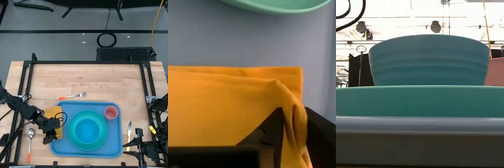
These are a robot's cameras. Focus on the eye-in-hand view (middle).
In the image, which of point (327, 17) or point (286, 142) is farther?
point (327, 17)

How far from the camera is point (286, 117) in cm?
9.2

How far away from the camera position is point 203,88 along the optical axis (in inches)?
4.54

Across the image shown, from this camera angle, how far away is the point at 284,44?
0.156 m

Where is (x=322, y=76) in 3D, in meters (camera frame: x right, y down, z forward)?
(0.087, -0.010, 0.176)

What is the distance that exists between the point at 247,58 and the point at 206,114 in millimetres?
58

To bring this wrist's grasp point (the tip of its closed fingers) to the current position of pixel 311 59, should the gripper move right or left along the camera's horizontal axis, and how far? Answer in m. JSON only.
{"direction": "right", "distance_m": 0.042}

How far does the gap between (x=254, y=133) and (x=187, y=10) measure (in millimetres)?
104

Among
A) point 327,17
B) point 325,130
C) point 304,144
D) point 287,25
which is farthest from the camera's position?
point 327,17

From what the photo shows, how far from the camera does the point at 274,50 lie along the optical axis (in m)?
0.149

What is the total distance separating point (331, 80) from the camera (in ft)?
0.572

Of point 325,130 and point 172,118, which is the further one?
point 172,118

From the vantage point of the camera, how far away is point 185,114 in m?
0.110

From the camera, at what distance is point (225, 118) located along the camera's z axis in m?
0.117

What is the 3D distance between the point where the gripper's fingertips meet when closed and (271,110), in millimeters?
17

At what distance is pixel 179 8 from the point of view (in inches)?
4.63

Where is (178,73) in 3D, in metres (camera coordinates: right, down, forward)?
(-0.049, -0.007, 0.111)

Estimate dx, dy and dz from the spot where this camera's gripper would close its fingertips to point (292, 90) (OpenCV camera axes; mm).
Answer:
(6, -15, 18)

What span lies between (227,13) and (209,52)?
38 mm

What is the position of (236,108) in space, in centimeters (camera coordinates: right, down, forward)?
(-1.1, 1.9, 11.9)

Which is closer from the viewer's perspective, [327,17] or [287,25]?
[287,25]

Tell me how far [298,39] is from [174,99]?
131 mm

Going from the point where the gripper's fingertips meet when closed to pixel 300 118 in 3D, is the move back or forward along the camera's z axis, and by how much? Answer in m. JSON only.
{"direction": "back", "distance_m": 0.020}

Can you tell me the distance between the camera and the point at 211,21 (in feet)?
0.415

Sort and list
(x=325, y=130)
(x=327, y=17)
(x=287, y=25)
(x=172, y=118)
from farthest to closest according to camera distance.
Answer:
(x=327, y=17) → (x=287, y=25) → (x=172, y=118) → (x=325, y=130)
